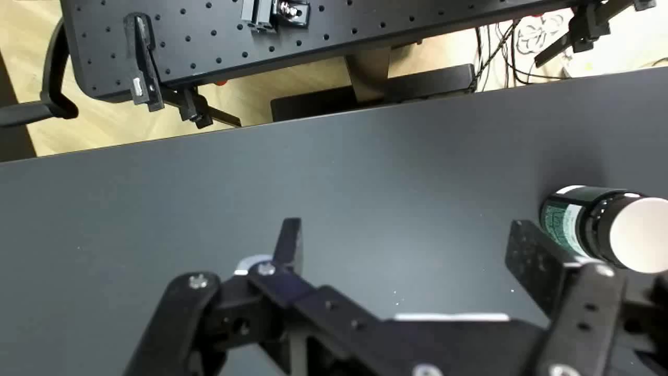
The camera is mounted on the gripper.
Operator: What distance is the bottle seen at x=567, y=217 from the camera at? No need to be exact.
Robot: About 34 centimetres.
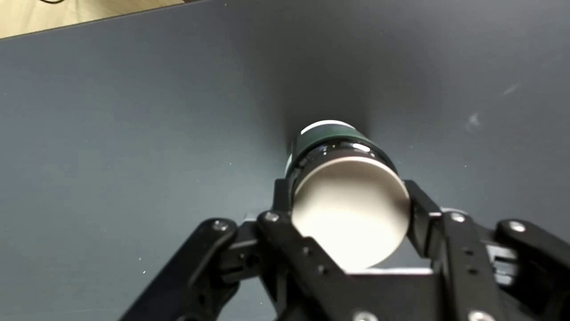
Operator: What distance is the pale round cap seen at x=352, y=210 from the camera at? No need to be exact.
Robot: About 15 centimetres.
